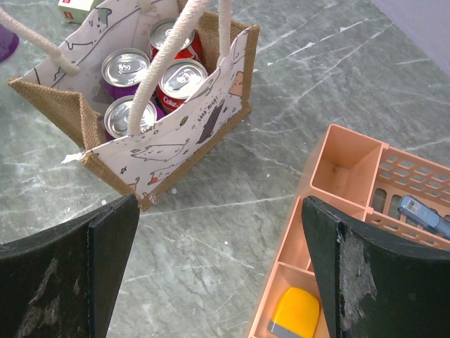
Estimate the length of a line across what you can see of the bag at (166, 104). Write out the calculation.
True size ≈ 26.6 cm
Edge pixels: (32, 104), (249, 104)
Size in the image = 249 - 32 = 217 px
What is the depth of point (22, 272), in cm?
6.2
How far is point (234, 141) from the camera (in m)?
0.405
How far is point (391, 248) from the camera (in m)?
0.078
